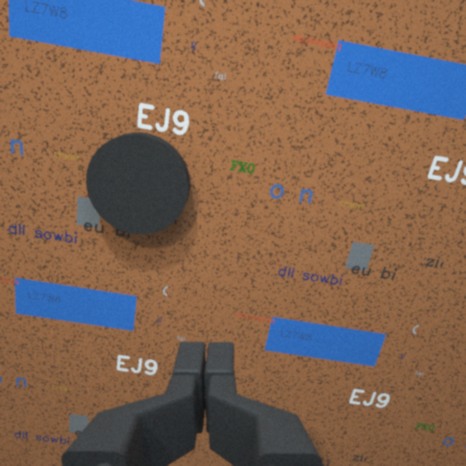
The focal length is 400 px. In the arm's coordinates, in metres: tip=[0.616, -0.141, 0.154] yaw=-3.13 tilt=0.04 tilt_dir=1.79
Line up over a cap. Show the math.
Cap: pixel (138, 183)
Spot straight below the gripper: (220, 238)
Error right in the picture ≈ -0.045 m
Error up in the picture ≈ 0.038 m
Picture right, in the arm's axes = (cos(yaw), sin(yaw)) = (cos(-3.13), sin(-3.13)) = (-1.000, -0.012)
Picture up, in the arm's axes = (-sin(yaw), cos(yaw)) = (0.012, -1.000)
Move = error right × picture right + error up × picture up = -0.045 × (-1.000, -0.012) + 0.038 × (0.012, -1.000) = (0.045, -0.037) m
Goal = tip + move = (0.616, -0.141) + (0.045, -0.037) = (0.661, -0.178) m
Length of the move = √(0.045² + (-0.037)²) = 0.058 m
Lined up to begin with (within 0.02 m)? 0.058 ≥ 0.02, so no
